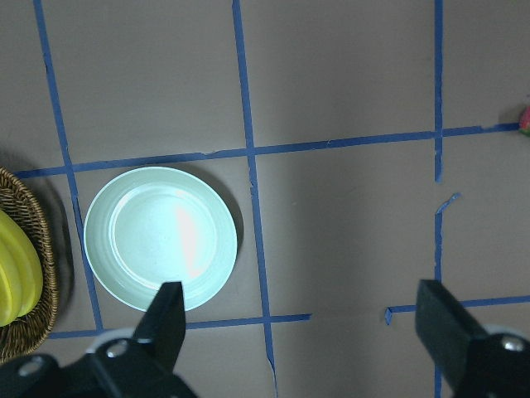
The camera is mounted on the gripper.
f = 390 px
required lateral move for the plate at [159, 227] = left
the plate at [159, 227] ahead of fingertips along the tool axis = 34.1 centimeters
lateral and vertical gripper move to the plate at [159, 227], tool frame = 16.7 centimeters to the left, 7.3 centimeters down
